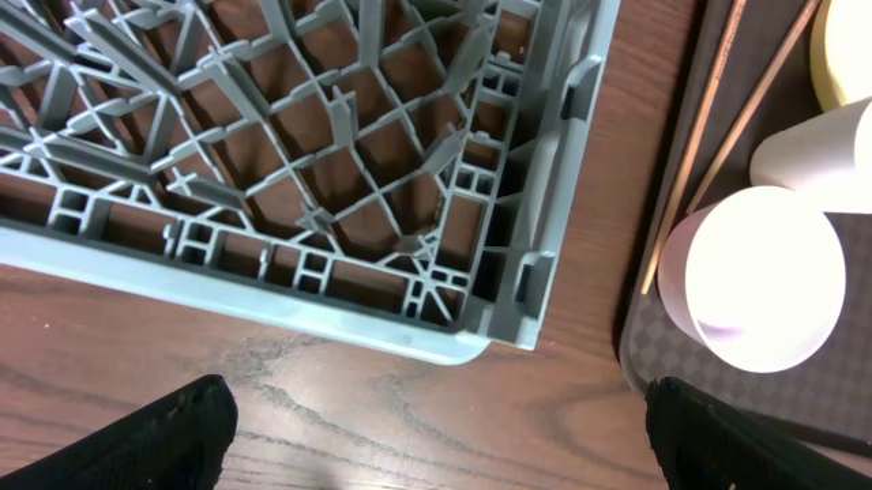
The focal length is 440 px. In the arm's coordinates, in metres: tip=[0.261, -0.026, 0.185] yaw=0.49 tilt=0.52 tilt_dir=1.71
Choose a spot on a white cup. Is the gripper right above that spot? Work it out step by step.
White cup: pixel (752, 259)
Going straight down, the gripper lands at: (379, 307)
Gap right in the picture: about 0.266 m
Gap up in the picture: about 0.031 m
Picture right, in the arm's axes = (cos(yaw), sin(yaw)) = (cos(0.49), sin(0.49)) = (0.882, 0.471)
Picture up, in the arm's axes = (-sin(yaw), cos(yaw)) = (-0.471, 0.882)
Move = gap right * picture right + gap up * picture up = 0.266 * (0.882, 0.471) + 0.031 * (-0.471, 0.882) = (0.220, 0.153) m
New position = tip + move = (0.261, -0.026) + (0.220, 0.153) = (0.481, 0.127) m
Length of the move = sqrt(0.220^2 + 0.153^2) = 0.268 m
Lined up (within 0.02 m)? 0.268 >= 0.02, so no
